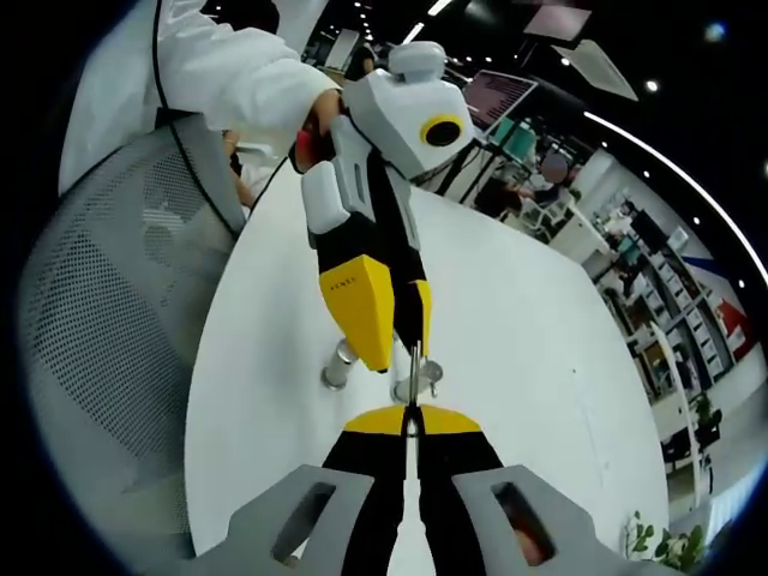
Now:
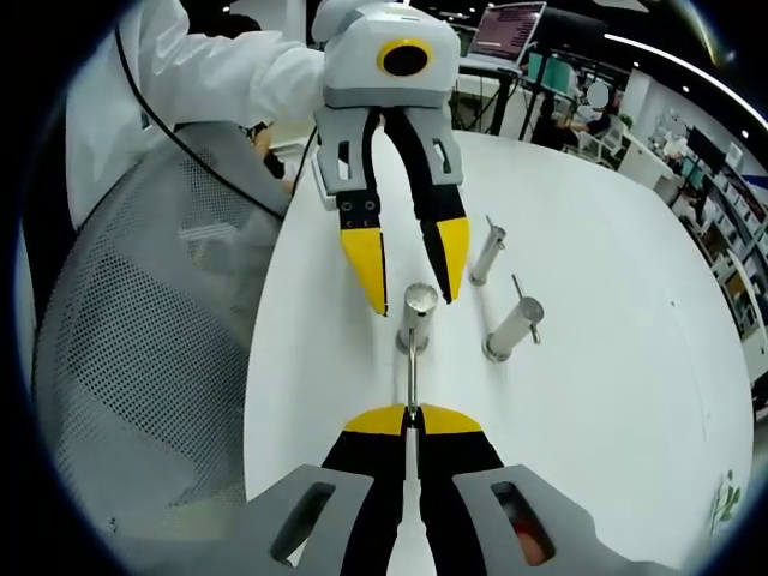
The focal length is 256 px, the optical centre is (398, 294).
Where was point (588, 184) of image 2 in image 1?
[515, 256]
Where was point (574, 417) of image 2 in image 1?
hidden
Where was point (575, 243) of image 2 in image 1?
[487, 311]
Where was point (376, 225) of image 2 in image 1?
moved
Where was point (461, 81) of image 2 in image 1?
hidden
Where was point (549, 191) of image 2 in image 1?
[475, 260]
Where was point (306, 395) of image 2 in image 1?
[244, 410]
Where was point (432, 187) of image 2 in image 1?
moved
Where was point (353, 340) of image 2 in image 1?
[286, 369]
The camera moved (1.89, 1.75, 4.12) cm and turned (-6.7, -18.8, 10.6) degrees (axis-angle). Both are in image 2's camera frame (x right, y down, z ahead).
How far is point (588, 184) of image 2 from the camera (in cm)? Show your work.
In image 1: (515, 256)
Lens distortion: too large to triangulate
Depth by eye: about 41.0 cm
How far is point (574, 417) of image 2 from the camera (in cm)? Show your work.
In image 1: hidden, so can't triangulate
Depth by eye: about 16.0 cm
